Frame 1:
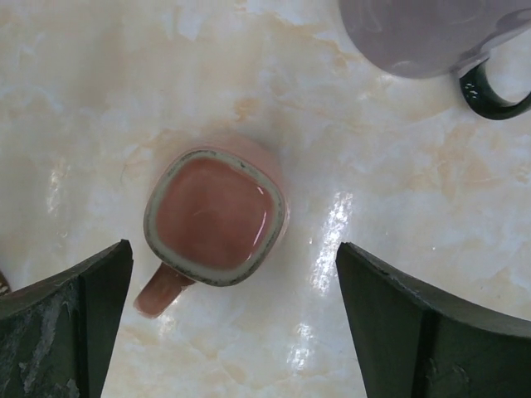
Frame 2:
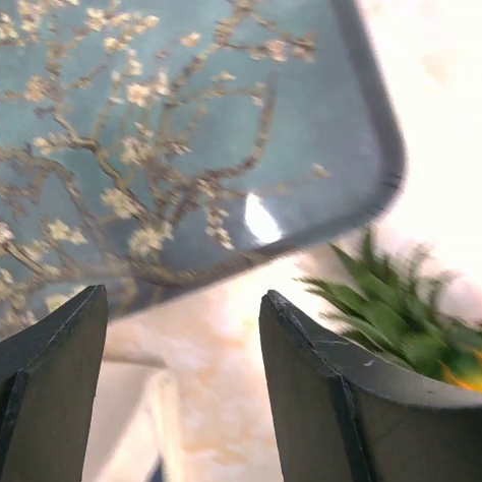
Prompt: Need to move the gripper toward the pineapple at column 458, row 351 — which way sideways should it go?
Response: right

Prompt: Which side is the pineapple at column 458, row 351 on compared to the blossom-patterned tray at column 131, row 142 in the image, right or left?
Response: right

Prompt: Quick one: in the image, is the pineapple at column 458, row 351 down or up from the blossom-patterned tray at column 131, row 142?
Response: down

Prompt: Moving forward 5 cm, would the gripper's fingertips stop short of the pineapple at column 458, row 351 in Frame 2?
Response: No.

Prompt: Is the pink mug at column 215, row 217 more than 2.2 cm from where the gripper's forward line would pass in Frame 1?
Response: No.

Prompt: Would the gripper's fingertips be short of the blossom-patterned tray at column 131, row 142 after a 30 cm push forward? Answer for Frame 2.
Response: No.

